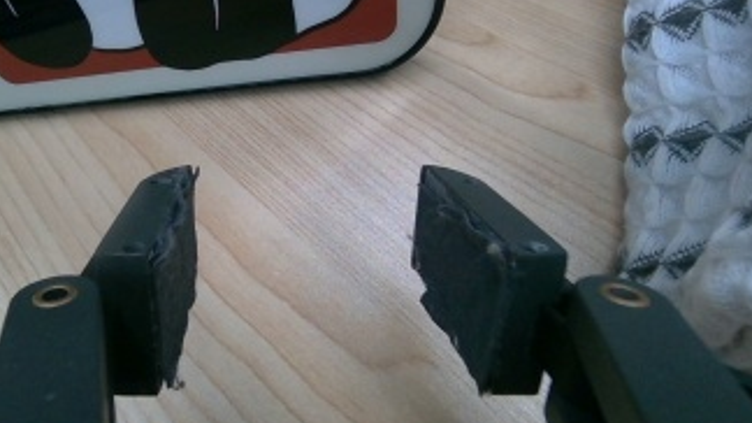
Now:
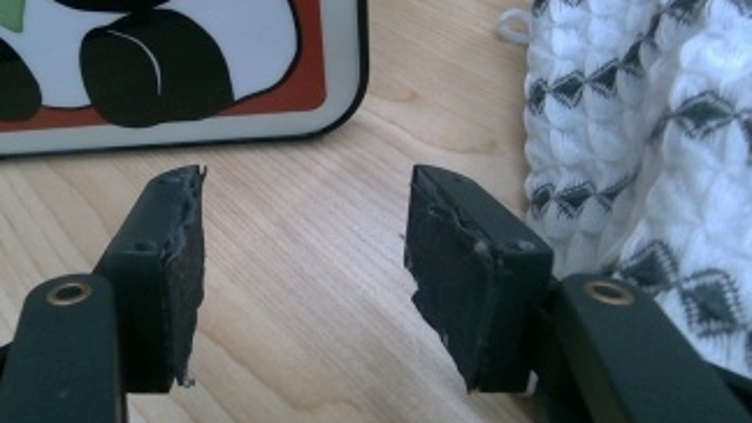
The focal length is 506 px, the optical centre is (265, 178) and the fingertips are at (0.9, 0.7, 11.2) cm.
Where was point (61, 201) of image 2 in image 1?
[113, 153]
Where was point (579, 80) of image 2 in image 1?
[695, 8]
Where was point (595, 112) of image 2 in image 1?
[717, 43]
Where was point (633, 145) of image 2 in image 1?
out of view
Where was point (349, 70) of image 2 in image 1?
out of view
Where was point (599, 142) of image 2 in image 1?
[722, 77]
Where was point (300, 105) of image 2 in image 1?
[367, 36]
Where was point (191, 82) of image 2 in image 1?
[250, 15]
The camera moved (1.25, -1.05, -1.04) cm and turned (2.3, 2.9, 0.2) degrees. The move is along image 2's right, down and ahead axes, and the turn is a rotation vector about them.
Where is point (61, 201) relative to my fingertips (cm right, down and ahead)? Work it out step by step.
Same point in image 1: (113, 153)
Lens distortion: small
Without the rotation = (113, 153) rotated by (-2.3, -2.9, -0.2) degrees = (85, 174)
Parallax in y = 174 − 201 = -27 px
Pixels from centre = 174 − 178 = -4 px
Depth = (focal length × move down − pixels from centre × move ahead) / parallax = (506 × (-1.05) − (-4) × (-1.04)) / (-27) = (-531.3 − 4.16) / (-27) = -535.46 / (-27) = 19.8 cm
Right of the camera = (x − centre x) × depth / focal length = (61 − 265) × 19.8 / 506 = -8.0 cm
Down from the camera = (y − centre y) × depth / focal length = (201 − 178) × 19.8 / 506 = 0.9 cm
Offset = (right, down, depth) − fingertips = (-8.0, 0.9, 19.8) − (0.9, 0.7, 11.2) = (-8.9, 0.2, 8.6) cm
Between the fingers? no
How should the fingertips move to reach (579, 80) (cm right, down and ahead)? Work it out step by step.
Same point in image 1: (695, 8)
Lens distortion: small
Without the rotation = (695, 8) rotated by (-2.3, -2.9, -0.2) degrees = (647, 35)
Parallax in x = 647 − 579 = 68 px
Pixels from centre = 647 − 265 = 382 px
Depth = (focal length × move right − pixels from centre × move ahead) / parallax = (506 × 1.25 − 382 × (-1.04)) / 68 = (632.5 − (-397.28)) / 68 = 1029.78 / 68 = 15.1 cm
Right of the camera ≈ 9.5 cm
Down from the camera ≈ -3.0 cm
Offset = (right, down, depth) − fingertips = (9.5, -3.0, 15.1) − (0.9, 0.7, 11.2) = (8.6, -3.7, 3.9) cm
Between the fingers? no
